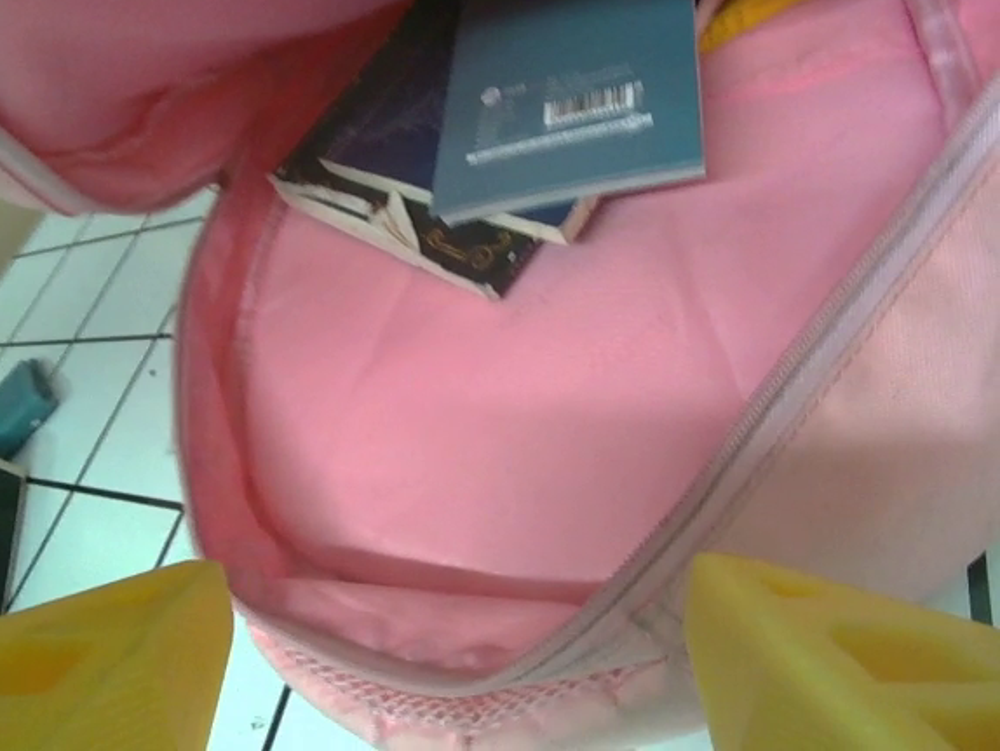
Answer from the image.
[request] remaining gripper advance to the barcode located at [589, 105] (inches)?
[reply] 6.6 inches
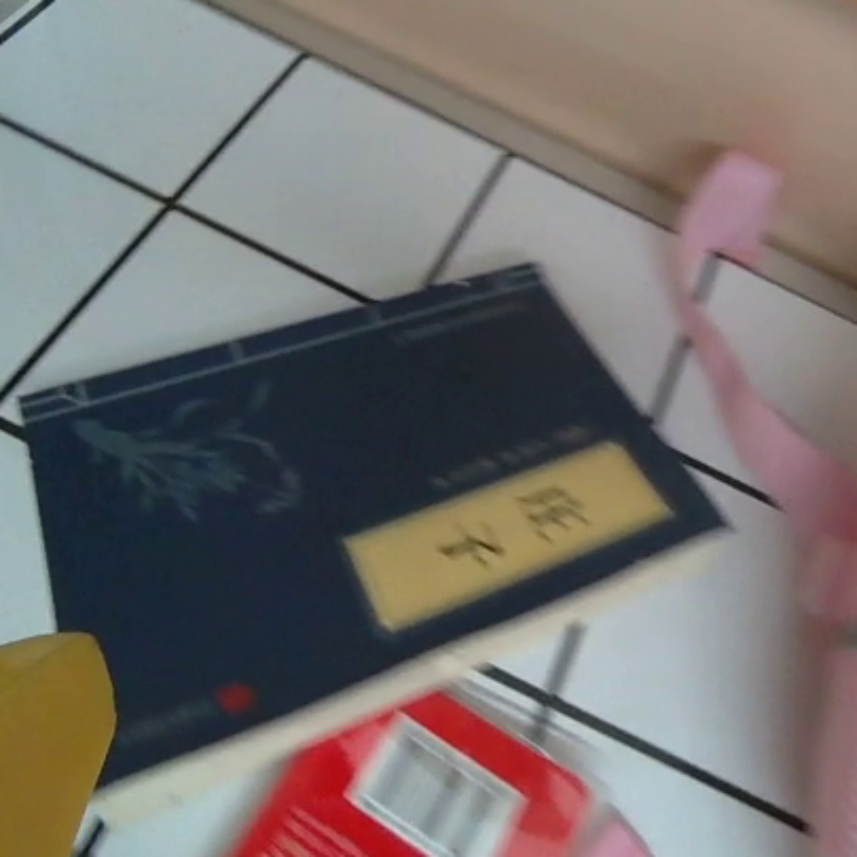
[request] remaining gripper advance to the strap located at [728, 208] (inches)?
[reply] 11.0 inches
